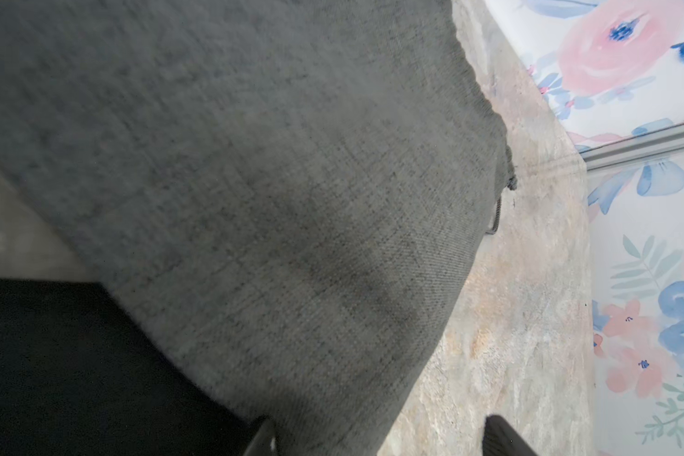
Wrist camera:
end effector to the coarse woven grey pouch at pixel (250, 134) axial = 0.03m
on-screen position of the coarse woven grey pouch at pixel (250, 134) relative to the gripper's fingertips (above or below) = above
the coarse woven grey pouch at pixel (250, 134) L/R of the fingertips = left
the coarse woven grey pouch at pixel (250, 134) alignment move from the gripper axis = left 0.04m, up 0.08m
